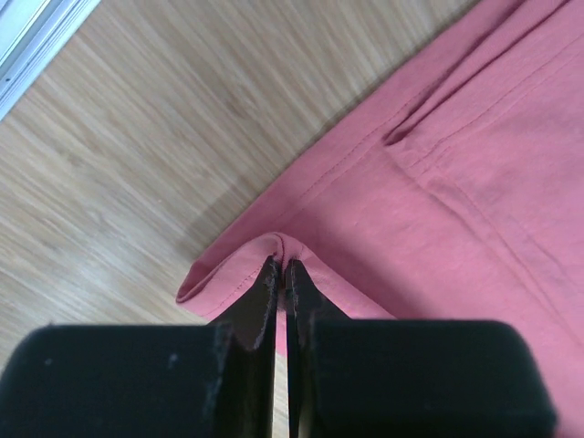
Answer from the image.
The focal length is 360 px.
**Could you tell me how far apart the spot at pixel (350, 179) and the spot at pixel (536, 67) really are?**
8.5 cm

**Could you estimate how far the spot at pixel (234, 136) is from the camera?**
15.5 cm

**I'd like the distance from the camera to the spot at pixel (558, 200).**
17.3 cm

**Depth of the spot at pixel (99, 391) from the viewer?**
3.0 cm

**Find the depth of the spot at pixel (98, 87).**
14.3 cm

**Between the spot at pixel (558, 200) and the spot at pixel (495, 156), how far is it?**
4.4 cm

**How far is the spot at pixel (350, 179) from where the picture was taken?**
16.7 cm

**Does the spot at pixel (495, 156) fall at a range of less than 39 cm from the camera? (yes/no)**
Yes

